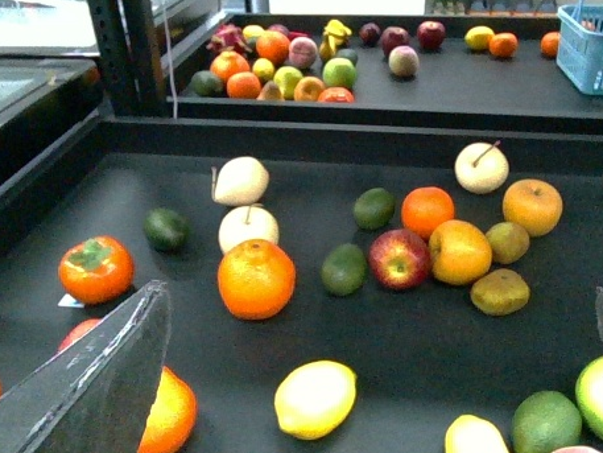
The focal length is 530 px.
The lemon has a width of 8.0cm.
The distance between the lens and the lemon is 49.7cm.
From where the picture was taken, the large orange is about 61.8cm away.
The 3D distance between the large orange at (255,278) and the lemon at (313,396) comes to 16.8cm.
